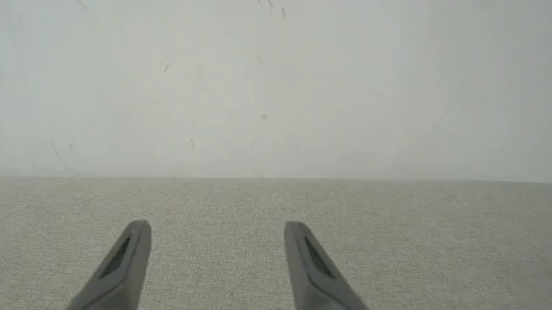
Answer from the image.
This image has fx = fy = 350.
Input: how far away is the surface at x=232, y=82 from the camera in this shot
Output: The depth is 554 mm.
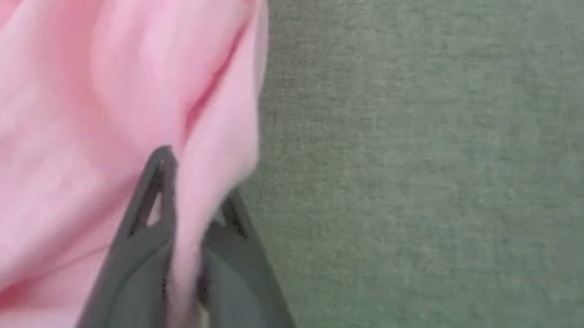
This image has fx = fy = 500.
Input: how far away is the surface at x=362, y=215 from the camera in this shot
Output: The depth is 132 mm.
